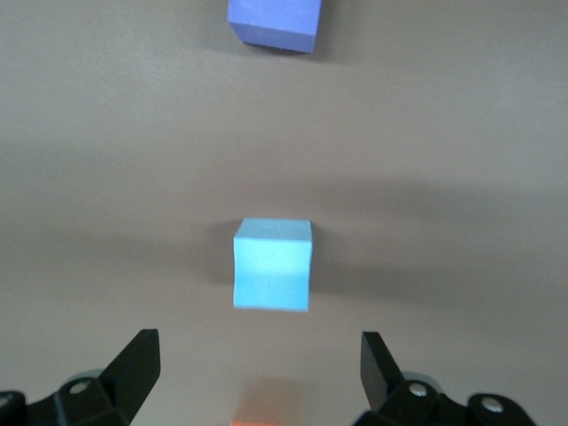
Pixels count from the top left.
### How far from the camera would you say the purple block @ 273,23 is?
228 millimetres

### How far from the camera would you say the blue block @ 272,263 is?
271 millimetres

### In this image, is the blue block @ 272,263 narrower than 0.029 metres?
no

